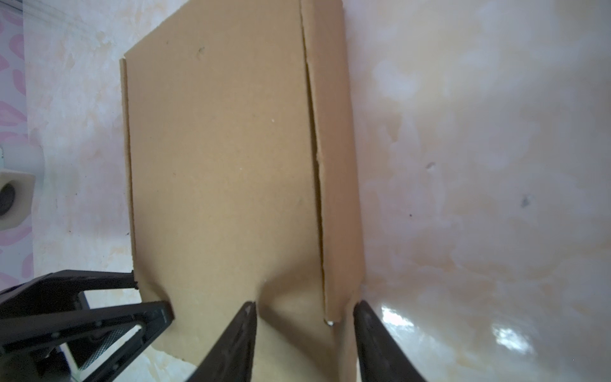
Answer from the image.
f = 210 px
Which has the larger depth value, point (248, 56) or point (200, 236)? Return JSON.
Answer:
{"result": "point (200, 236)"}
Pick the farther one: point (302, 367) or point (363, 189). Return JSON.
Answer:
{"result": "point (363, 189)"}
So how far away from us is point (270, 40) in this picture (inches)? Return JSON.
Answer:
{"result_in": 3.6}
At what distance from the camera does point (553, 21) appear (inches)? Return JSON.
Answer:
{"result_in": 3.4}
What's the range from the camera to point (467, 362) (inches)? Return JSON.
Answer:
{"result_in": 4.1}
